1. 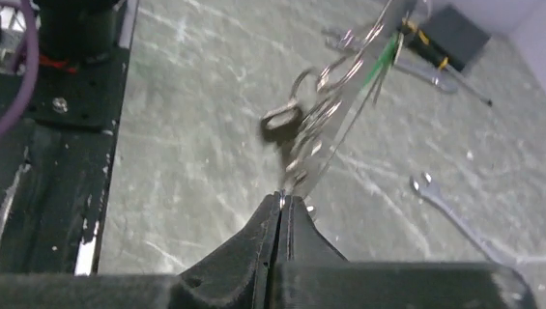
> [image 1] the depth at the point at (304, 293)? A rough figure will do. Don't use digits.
three centimetres
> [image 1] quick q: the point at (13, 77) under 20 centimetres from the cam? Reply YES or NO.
NO
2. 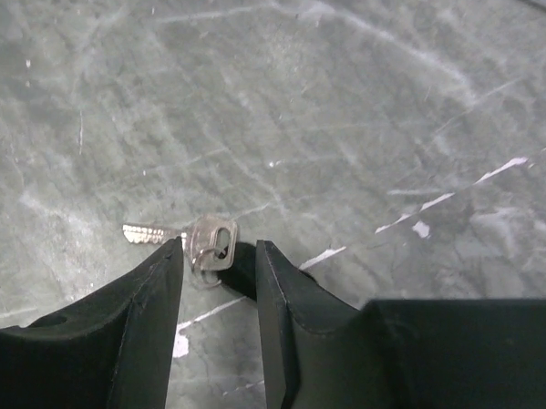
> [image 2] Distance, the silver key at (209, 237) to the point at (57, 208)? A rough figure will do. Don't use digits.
seven centimetres
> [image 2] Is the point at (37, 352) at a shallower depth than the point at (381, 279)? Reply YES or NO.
YES
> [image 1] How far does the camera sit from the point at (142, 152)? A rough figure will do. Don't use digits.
thirty-nine centimetres
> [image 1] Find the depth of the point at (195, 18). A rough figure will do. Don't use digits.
fifty-two centimetres
